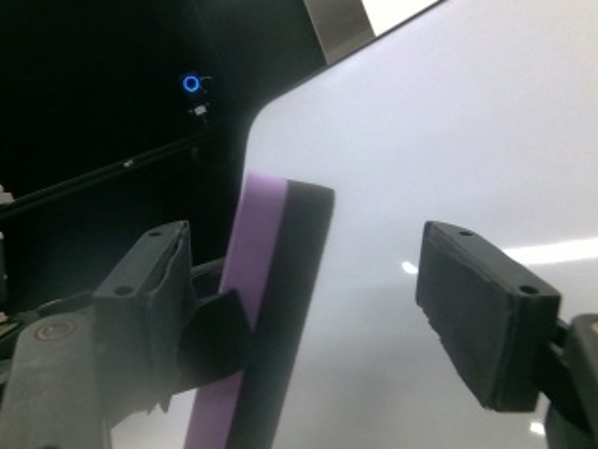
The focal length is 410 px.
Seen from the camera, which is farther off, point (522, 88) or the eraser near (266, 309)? point (522, 88)
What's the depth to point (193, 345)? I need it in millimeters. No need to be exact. 111
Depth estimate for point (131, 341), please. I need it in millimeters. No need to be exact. 70
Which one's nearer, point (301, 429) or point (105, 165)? point (301, 429)
